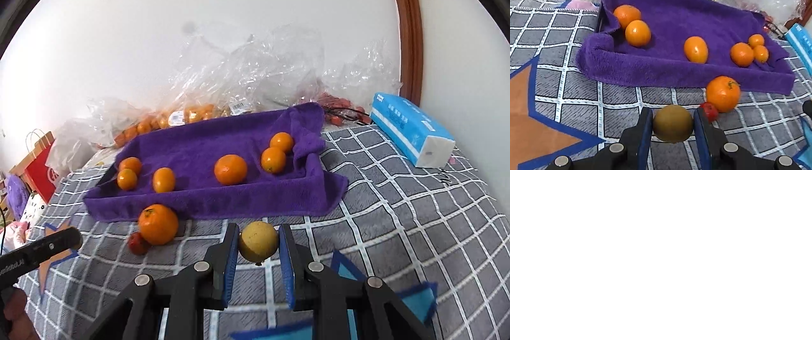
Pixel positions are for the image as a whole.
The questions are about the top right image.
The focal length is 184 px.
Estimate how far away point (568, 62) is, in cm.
18.1
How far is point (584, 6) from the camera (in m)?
0.271
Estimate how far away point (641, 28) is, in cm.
22.6
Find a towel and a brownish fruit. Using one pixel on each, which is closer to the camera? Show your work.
Towel: at (705, 15), depth ~ 38.0 cm
Brownish fruit: at (673, 123), depth ~ 10.9 cm
Depths: 10.9 < 38.0
Closer: brownish fruit
